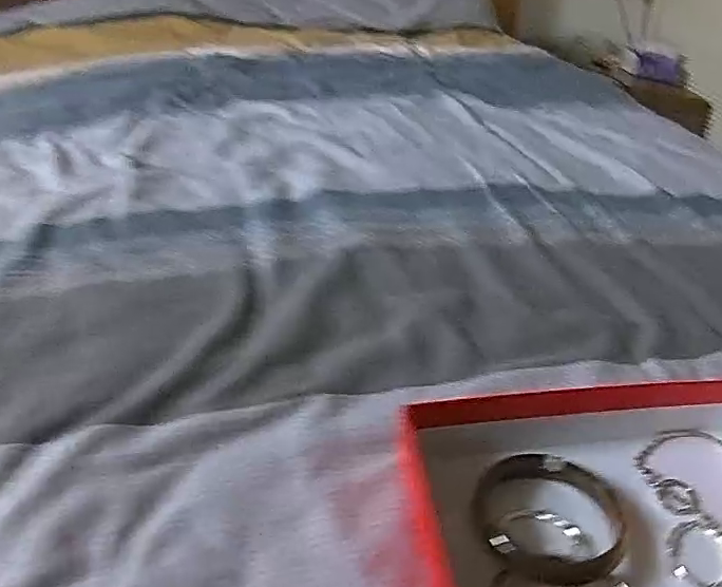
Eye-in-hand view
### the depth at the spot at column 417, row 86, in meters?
0.935 m

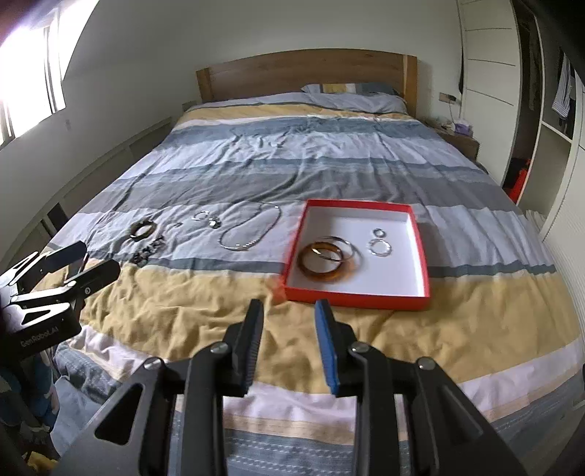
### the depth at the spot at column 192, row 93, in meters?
1.626 m

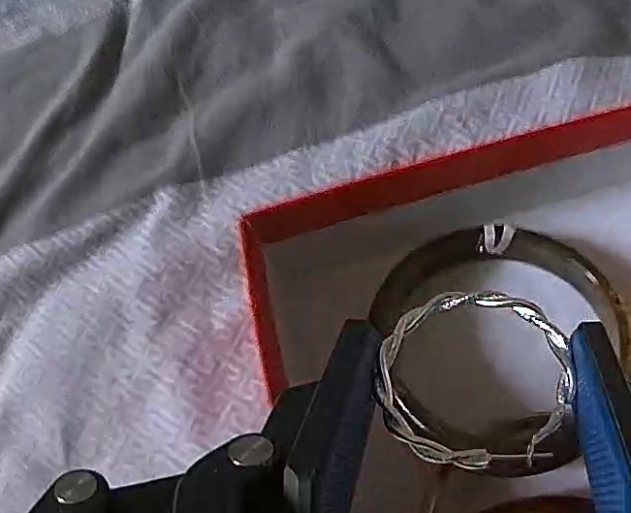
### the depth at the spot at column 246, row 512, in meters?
0.077 m

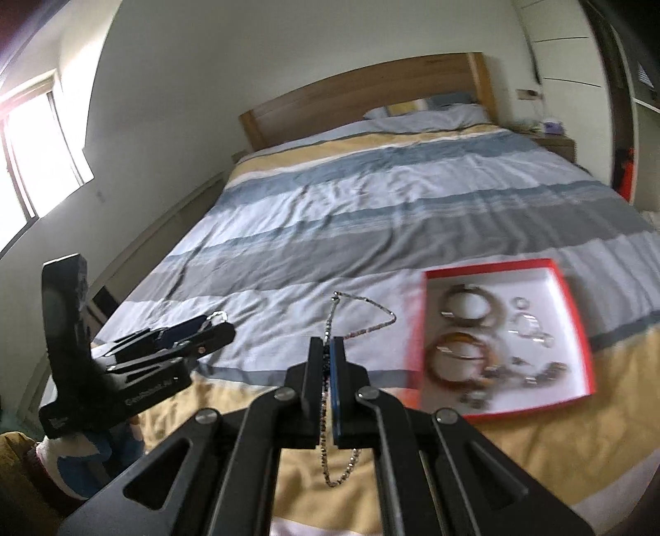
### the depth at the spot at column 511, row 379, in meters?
0.210 m

